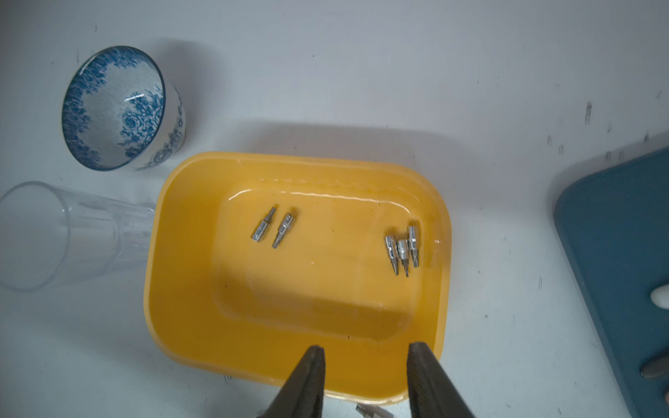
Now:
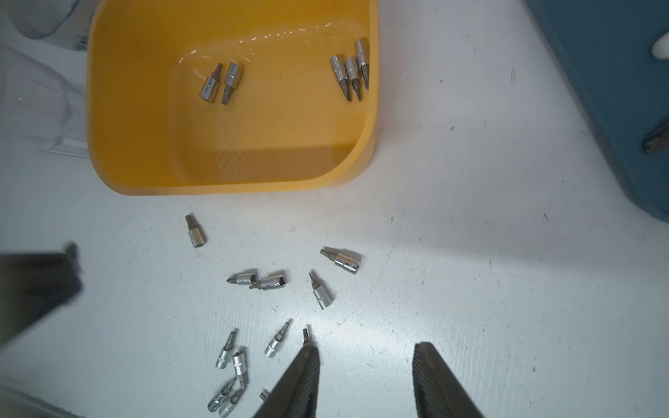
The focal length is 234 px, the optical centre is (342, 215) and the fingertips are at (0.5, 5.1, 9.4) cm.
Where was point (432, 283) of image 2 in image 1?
out of view
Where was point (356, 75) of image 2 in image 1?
[406, 256]
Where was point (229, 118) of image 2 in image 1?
[277, 260]
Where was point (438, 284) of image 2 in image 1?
out of view
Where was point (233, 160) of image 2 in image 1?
[277, 301]
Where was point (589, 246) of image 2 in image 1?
out of view
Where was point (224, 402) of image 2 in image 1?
out of view
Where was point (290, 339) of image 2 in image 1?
out of view
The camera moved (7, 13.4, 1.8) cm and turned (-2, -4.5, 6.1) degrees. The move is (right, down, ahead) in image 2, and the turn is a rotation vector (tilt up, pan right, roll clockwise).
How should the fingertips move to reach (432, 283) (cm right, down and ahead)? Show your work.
Match in image 1: out of view, so can't triangulate
Depth by eye ~ 19.4 cm
Right of the camera ~ 7.4 cm
Down from the camera ~ 5.3 cm
Offset = (right, down, depth) - fingertips = (7.4, 5.3, 19.4) - (0.5, 5.1, 9.4) = (6.9, 0.2, 10.0) cm
Between the fingers? no
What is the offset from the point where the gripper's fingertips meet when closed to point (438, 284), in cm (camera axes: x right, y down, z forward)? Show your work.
Match in image 1: out of view, so can't triangulate
Depth by eye ~ 19.3 cm
Right of the camera ~ 7.9 cm
Down from the camera ~ 5.3 cm
Offset = (right, down, depth) - fingertips = (7.9, 5.3, 19.3) - (0.5, 5.1, 9.4) = (7.4, 0.2, 9.9) cm
Between the fingers? no
